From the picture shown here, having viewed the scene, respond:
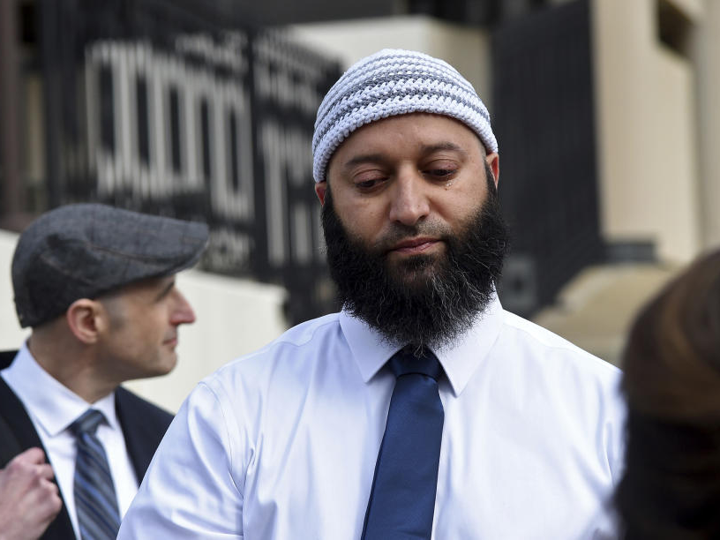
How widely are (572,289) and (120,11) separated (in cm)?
520

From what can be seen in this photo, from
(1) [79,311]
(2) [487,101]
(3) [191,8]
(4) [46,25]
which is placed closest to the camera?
(1) [79,311]

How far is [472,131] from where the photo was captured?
106 inches

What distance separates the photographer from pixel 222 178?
8.47 m

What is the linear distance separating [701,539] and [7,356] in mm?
2694

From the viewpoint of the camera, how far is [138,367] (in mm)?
3763

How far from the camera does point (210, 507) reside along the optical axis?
236 centimetres

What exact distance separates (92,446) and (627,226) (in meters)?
9.38

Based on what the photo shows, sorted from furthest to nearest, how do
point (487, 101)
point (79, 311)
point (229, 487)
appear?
1. point (487, 101)
2. point (79, 311)
3. point (229, 487)

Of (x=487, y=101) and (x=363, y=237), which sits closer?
(x=363, y=237)

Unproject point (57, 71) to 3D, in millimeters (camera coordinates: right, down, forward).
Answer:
(-1656, -1086, 7036)

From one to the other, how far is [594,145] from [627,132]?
0.91 meters

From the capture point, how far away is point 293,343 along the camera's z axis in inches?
105

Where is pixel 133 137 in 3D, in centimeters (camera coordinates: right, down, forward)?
(-135, -79, 769)

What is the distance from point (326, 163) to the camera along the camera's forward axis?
2742 millimetres

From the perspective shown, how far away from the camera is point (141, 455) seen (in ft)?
11.9

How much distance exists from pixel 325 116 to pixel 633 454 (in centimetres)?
134

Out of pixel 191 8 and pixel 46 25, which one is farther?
pixel 191 8

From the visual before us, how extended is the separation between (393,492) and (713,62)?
13.5 metres

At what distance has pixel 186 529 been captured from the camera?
234cm

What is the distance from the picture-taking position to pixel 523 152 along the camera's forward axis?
11.2 m

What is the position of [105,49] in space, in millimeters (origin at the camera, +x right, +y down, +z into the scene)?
(-1470, -1271, 7416)

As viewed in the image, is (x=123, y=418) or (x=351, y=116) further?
(x=123, y=418)
